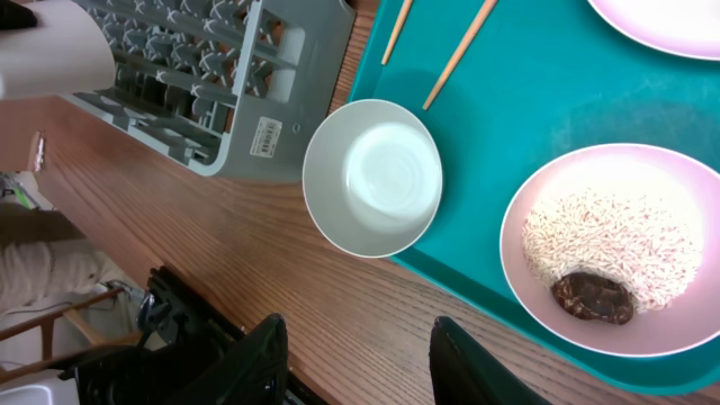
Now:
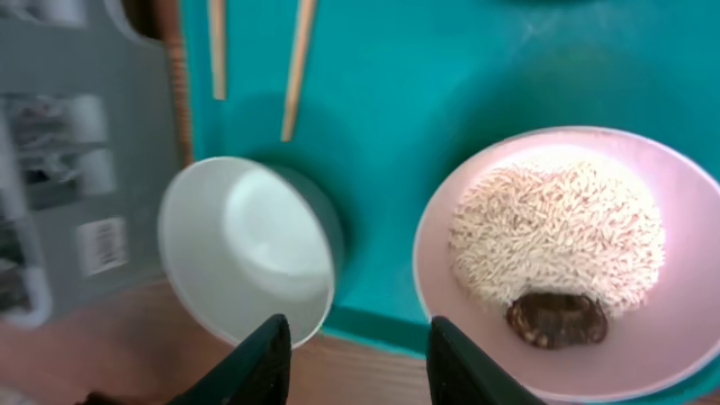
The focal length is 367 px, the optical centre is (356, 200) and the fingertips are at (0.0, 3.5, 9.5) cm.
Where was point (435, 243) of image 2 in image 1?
[519, 212]
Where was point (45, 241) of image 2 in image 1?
[241, 117]
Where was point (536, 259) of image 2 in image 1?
[593, 246]
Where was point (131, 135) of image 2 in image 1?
[311, 68]
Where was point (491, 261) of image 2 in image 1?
[556, 240]
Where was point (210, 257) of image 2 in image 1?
[330, 177]
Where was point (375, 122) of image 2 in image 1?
[500, 115]
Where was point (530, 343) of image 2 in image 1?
[566, 309]
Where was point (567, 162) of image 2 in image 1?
[642, 184]
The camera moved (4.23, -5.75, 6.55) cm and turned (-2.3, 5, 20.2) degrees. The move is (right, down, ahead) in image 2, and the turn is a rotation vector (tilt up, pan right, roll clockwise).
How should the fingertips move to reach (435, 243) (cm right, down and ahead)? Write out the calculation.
In image 1: (519, 212)
Lens distortion: small
With the camera's turn undone = (519, 212) rotated by (2.3, -5, -20.2) degrees = (475, 148)
Disparity in y = 148 - 243 = -95 px
Pixels from centre = 148 - 200 = -52 px
Depth = (focal length · move down - pixels from centre · move ahead) / disparity = (367 · (-5.75) - (-52) · 6.55) / (-95) = (-2110.25 - (-340.6)) / (-95) = -1769.65 / (-95) = 18.6 cm
Right of the camera = (x - centre x) · depth / focal length = (435 - 356) · 18.6 / 367 = 4.0 cm
Down from the camera = (y - centre y) · depth / focal length = (243 - 200) · 18.6 / 367 = 2.2 cm
From the fingertips = (right, down, depth) - fingertips = (4.0, 2.2, 18.6) - (0.0, 3.5, 9.5) = (4.0, -1.3, 9.1) cm
If I closed now, would that point be between the fingertips? no
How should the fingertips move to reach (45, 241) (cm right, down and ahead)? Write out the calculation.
In image 1: (241, 117)
Lens distortion: small
With the camera's turn undone = (241, 117) rotated by (2.3, -5, -20.2) degrees = (179, 151)
Disparity in x = 179 - 45 = 134 px
Pixels from centre = 179 - 356 = -177 px
Depth = (focal length · move right - pixels from centre · move ahead) / disparity = (367 · 4.23 - (-177) · 6.55) / 134 = (1552.41 - (-1159.35)) / 134 = 2711.76 / 134 = 20.2 cm
Right of the camera ≈ -17.4 cm
Down from the camera ≈ 2.3 cm
From the fingertips = (right, down, depth) - fingertips = (-17.4, 2.3, 20.2) - (0.0, 3.5, 9.5) = (-17.4, -1.2, 10.7) cm
If I closed now, would that point be between the fingertips? no
